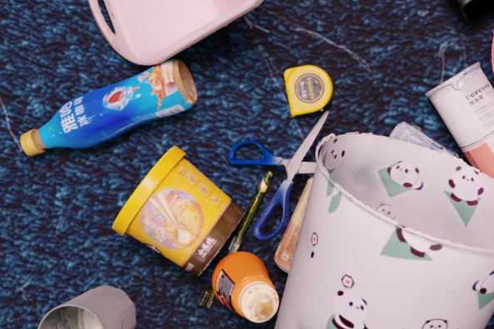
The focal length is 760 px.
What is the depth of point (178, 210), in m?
0.826
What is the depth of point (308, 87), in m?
0.892
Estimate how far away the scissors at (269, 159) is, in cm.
88.1
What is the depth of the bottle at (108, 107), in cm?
92.0
